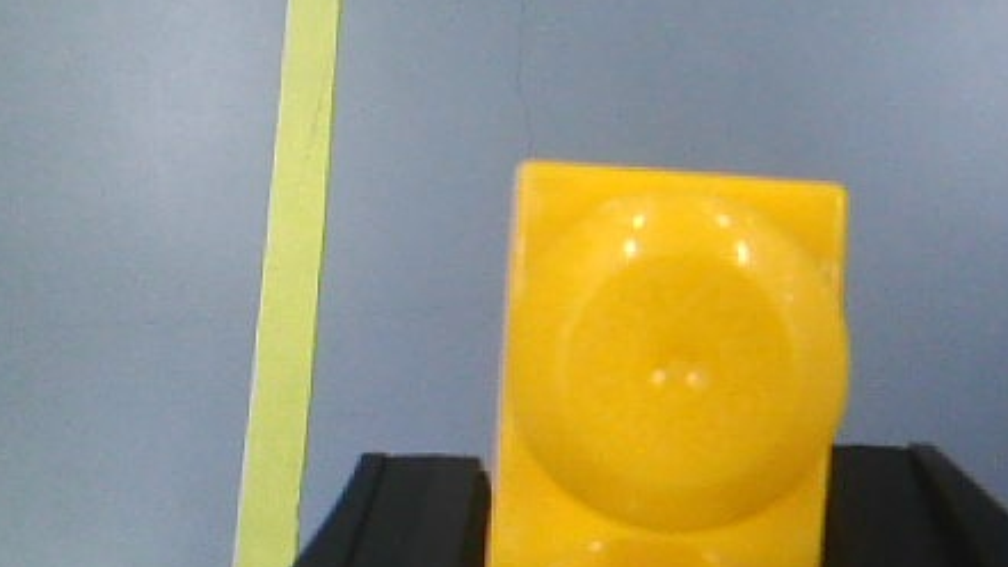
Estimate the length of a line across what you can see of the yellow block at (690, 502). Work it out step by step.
Physical size ≈ 3.1 cm
Endpoints: (498, 488), (821, 513)
Size in pixels = √((821 − 498)² + (513 − 488)²) = 324 px
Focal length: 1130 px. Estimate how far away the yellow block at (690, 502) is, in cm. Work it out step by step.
Distance = focal length × physical size / size in pixels = 1130 × 3.1 / 324 = 10.8 cm
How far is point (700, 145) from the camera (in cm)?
120.4
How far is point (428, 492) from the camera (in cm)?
11.2
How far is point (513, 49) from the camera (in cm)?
122.6
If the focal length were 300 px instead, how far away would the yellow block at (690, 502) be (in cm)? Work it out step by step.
Distance = focal length × physical size / size in pixels = 300 × 3.1 / 324 = 2.9 cm
